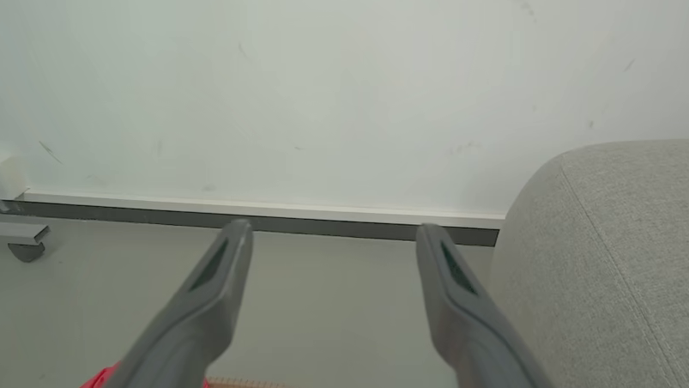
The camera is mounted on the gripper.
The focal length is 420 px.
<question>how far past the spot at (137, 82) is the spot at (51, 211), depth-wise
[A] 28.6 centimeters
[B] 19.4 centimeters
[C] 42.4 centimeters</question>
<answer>[B] 19.4 centimeters</answer>
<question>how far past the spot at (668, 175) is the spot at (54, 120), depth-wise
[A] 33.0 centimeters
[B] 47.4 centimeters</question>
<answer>[B] 47.4 centimeters</answer>
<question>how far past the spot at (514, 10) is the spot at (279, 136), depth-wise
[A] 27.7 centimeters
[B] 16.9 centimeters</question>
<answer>[B] 16.9 centimeters</answer>
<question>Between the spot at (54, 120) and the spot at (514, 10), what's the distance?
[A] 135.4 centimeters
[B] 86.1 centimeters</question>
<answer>[B] 86.1 centimeters</answer>
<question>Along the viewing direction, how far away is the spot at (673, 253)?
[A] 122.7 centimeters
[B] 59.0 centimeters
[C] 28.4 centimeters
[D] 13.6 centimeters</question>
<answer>[C] 28.4 centimeters</answer>
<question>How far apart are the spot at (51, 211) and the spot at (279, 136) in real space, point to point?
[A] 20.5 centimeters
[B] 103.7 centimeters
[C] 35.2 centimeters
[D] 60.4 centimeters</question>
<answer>[D] 60.4 centimeters</answer>
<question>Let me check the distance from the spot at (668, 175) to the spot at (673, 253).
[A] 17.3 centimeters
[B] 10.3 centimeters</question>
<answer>[B] 10.3 centimeters</answer>
